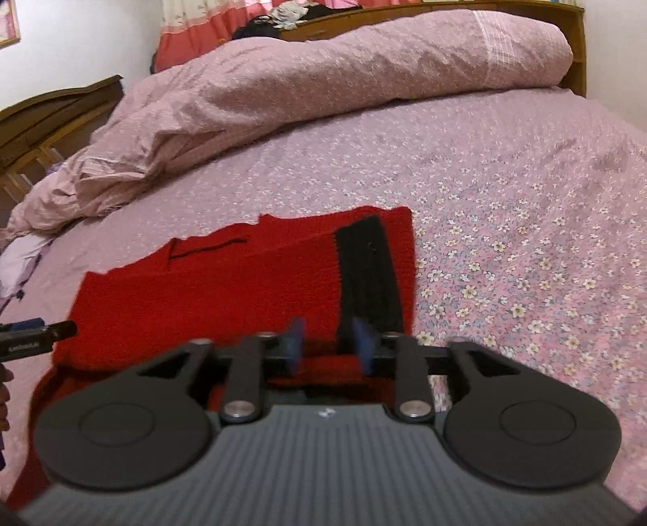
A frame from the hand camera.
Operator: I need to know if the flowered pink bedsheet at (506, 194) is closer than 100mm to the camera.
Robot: nope
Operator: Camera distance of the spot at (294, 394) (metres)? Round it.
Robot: 0.17m
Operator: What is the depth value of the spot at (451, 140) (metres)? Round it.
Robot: 0.39m
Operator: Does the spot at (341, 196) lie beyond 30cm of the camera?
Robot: yep
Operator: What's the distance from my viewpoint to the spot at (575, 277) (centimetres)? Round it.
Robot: 18cm
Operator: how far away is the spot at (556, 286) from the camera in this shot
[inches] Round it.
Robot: 7in
